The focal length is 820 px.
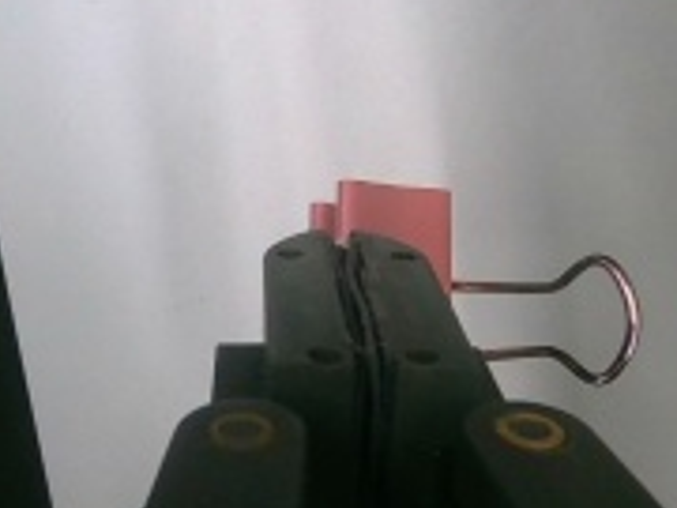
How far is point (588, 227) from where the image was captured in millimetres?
235

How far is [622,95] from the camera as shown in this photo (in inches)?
9.24

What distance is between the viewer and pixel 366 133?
0.781 feet

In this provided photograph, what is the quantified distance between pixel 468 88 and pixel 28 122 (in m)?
0.13

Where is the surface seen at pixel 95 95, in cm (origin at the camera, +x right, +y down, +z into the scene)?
(-7.3, -4.7, 24.2)

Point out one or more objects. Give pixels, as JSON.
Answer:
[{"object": "clip", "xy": [396, 227]}]

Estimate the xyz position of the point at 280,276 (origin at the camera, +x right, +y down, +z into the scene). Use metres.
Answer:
(-0.008, 0.003, 0.115)

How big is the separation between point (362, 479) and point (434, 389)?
0.01m

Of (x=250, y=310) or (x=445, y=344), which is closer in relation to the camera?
(x=445, y=344)

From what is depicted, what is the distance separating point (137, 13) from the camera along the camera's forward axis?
242 millimetres

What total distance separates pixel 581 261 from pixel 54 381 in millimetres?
159

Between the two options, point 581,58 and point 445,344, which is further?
point 581,58

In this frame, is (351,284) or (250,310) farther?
(250,310)

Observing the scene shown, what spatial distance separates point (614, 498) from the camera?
0.222 ft

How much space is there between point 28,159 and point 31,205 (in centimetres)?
1.4

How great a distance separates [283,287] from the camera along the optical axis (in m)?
0.11

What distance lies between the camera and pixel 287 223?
0.24m

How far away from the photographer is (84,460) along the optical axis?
0.24 meters
